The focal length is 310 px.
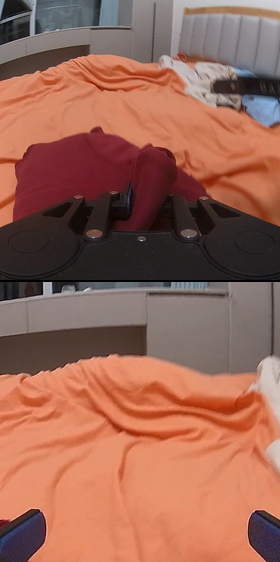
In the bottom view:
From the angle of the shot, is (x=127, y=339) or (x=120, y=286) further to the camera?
(x=120, y=286)

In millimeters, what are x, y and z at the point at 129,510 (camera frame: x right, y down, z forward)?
(-14, 117, 409)

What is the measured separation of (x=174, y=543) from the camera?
1.100 ft

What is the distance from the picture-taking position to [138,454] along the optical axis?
577mm

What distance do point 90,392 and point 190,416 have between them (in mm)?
279

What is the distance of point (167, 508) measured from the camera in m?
0.39

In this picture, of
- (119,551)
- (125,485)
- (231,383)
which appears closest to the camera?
(119,551)

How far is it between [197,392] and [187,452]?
0.741ft

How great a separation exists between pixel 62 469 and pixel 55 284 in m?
2.20

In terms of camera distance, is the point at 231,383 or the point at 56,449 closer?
the point at 56,449

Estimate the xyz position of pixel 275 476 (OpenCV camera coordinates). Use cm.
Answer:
(20.9, 8.2, 45.0)

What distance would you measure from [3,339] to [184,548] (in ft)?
6.12

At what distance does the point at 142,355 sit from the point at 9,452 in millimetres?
1361

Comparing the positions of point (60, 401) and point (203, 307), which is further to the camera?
point (203, 307)

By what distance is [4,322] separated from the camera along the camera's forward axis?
1.66 meters

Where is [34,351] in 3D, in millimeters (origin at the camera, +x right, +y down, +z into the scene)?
(-653, -439, 1855)

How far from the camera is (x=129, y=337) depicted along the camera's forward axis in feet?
6.00

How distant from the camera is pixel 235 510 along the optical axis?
0.36m

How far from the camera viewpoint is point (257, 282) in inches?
64.99

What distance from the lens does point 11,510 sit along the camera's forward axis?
1.431ft

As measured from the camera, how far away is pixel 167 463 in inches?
20.81

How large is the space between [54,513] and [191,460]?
0.814ft

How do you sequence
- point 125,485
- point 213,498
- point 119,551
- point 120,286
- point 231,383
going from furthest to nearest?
point 120,286, point 231,383, point 125,485, point 213,498, point 119,551
